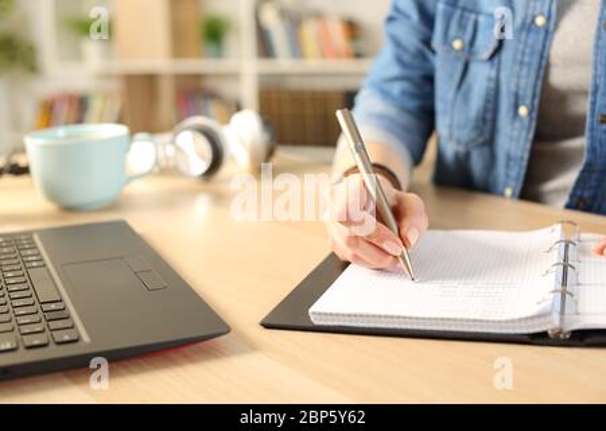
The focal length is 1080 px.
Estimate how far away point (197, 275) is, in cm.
83.8
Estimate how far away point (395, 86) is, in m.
1.14
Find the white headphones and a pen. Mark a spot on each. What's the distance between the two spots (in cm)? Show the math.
White headphones: at (210, 144), depth ≈ 114.6 cm
Pen: at (372, 181), depth ≈ 82.4 cm
Gap in the image plane ≈ 15.8 cm
Depth gap = 114.6 − 82.4 = 32.2 cm
Total distance = √(gap in the image plane² + depth gap²) = √(15.8² + 32.2²) = 35.9 cm
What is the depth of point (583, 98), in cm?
105.5
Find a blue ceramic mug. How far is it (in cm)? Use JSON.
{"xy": [81, 163], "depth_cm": 101.7}
